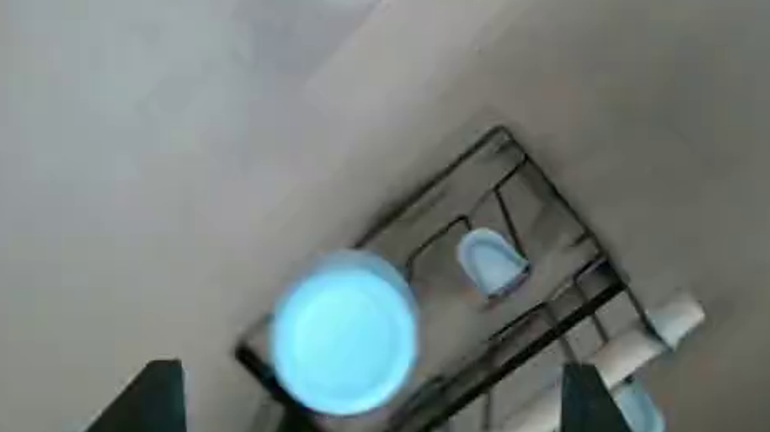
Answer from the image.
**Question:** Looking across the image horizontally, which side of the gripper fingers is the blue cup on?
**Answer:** left

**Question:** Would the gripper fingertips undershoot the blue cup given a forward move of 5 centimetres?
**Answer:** yes

